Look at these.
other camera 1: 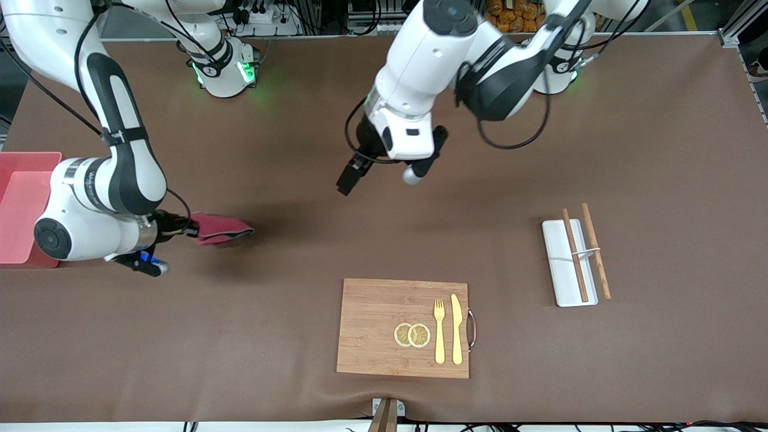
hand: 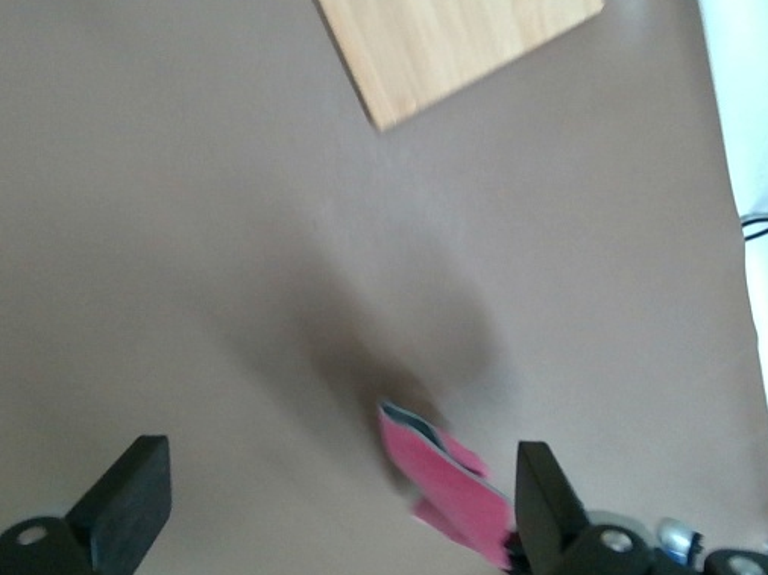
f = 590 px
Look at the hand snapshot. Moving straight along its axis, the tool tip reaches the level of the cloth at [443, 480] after 38 centimetres.
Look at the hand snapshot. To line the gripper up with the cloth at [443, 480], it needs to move 7 centimetres right.
